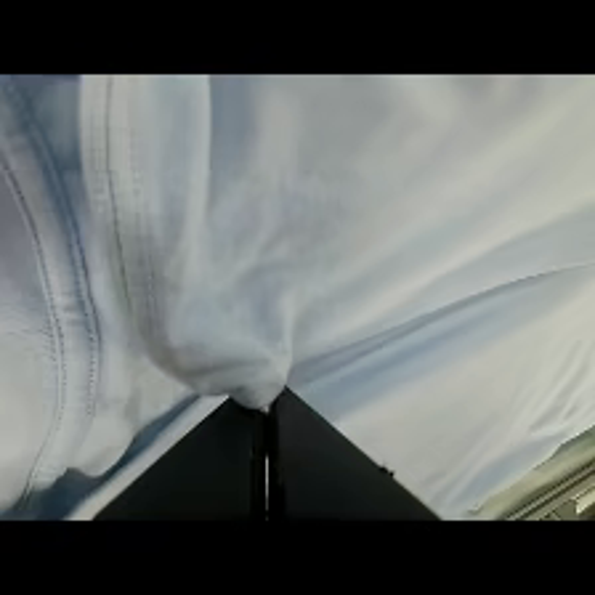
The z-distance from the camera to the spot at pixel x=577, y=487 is 56.3 centimetres.
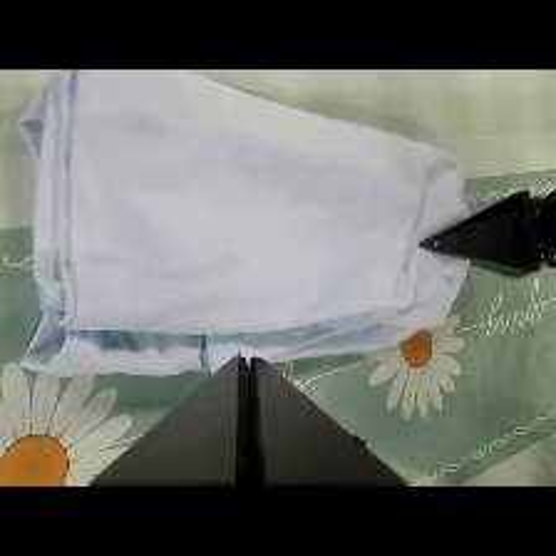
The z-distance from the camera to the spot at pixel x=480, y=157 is 55.7 centimetres.
